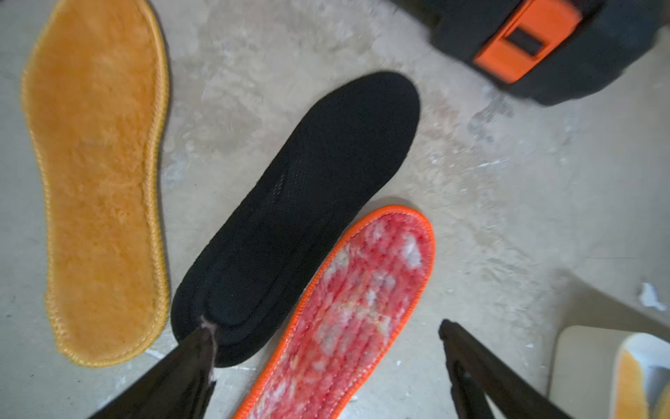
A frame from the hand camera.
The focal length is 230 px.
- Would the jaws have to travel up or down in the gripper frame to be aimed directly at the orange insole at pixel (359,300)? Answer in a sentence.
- To aim directly at the orange insole at pixel (359,300), the end effector must shift, in its own frame, down.
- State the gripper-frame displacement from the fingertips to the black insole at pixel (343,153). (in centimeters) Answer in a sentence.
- Reaching the black insole at pixel (343,153) means the fingers travel 0.8cm to the right, 4.1cm up and 11.3cm forward.
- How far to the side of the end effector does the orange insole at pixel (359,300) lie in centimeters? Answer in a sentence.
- The lateral shift required before the jaws line up with the orange insole at pixel (359,300) is 1.9cm to the right.
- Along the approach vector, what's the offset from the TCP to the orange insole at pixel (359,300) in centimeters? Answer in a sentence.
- The along-axis distance from the fingertips to the orange insole at pixel (359,300) works out to 5.5cm.
